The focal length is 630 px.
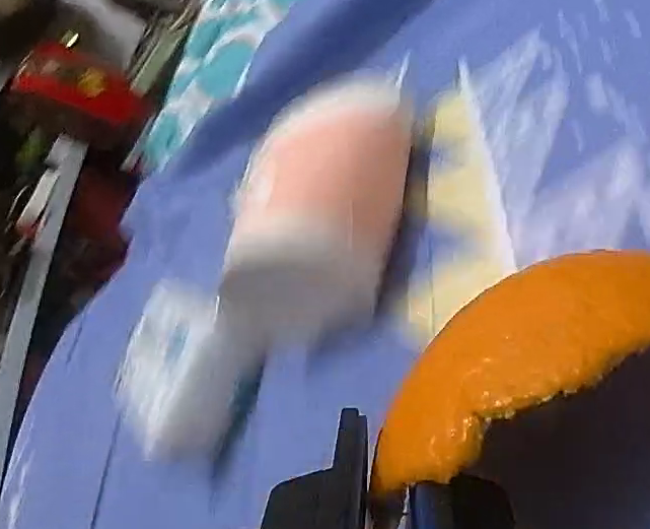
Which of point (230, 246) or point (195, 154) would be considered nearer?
point (230, 246)

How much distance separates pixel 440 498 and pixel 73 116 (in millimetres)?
1967

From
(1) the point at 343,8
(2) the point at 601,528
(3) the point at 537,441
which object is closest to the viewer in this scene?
(2) the point at 601,528

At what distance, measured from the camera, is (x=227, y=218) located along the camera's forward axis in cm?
37.1

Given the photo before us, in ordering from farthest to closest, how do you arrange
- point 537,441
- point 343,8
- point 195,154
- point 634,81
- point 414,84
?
point 195,154 → point 343,8 → point 414,84 → point 634,81 → point 537,441

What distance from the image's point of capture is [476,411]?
91 mm

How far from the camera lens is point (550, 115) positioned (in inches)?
7.33

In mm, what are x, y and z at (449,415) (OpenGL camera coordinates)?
(19, -23, -93)

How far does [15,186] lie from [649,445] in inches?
77.06

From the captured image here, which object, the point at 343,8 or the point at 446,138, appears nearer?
the point at 446,138

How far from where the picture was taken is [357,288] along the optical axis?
0.20 m

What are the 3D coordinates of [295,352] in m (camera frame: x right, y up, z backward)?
(-0.012, -0.034, -0.241)

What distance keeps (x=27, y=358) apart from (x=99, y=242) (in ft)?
1.86

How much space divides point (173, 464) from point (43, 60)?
189.1 cm

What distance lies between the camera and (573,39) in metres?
0.19

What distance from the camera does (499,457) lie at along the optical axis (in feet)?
0.47

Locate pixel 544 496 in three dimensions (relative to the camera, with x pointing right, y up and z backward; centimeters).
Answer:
(4.8, -5.2, -12.7)

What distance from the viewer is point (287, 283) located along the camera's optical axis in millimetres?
202

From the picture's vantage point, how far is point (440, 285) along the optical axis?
0.628ft

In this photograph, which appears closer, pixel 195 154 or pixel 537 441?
pixel 537 441

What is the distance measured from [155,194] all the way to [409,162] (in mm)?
306

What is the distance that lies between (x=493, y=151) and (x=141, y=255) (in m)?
0.40

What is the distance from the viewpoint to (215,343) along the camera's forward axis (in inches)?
9.68
